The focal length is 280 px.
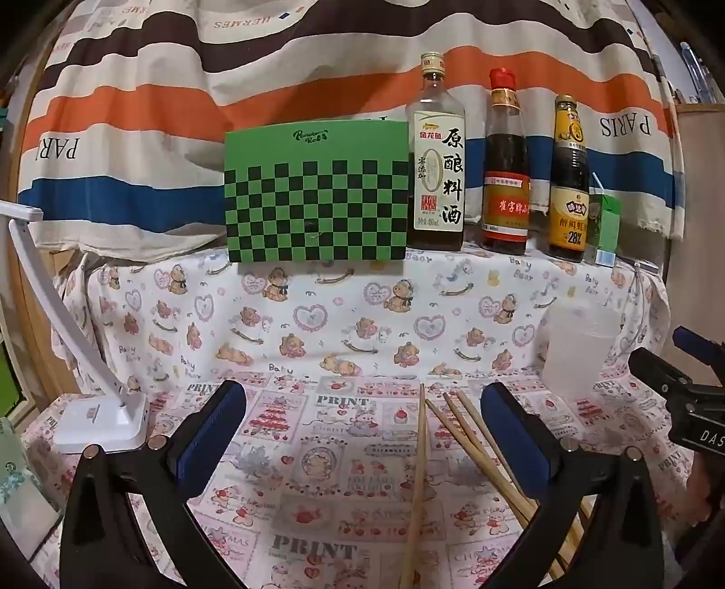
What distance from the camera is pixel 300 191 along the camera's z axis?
0.754ft

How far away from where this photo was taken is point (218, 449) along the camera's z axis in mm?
74

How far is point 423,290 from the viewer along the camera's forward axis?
0.948ft

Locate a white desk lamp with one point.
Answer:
(98, 415)

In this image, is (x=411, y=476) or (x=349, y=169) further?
(x=349, y=169)

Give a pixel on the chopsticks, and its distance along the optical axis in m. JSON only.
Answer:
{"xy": [419, 471], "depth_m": 0.187}

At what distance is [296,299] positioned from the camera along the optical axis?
287mm

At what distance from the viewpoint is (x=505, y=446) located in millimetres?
76

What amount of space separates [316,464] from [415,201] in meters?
0.275

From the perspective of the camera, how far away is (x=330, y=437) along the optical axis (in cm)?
22.6

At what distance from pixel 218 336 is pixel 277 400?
0.104 meters

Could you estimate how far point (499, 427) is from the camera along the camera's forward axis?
82 mm

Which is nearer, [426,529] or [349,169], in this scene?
[426,529]

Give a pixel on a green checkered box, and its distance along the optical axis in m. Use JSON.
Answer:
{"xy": [317, 200], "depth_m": 0.233}

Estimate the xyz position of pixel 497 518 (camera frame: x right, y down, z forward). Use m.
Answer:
(0.096, 0.151, 0.134)

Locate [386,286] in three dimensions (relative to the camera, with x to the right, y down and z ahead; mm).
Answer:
(26, -17, 286)

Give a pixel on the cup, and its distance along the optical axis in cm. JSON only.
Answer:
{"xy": [577, 348], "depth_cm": 23.0}

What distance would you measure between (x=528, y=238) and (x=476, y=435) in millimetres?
307

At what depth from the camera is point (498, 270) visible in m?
0.281

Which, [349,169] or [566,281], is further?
[566,281]

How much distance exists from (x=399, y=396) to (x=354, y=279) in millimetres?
133
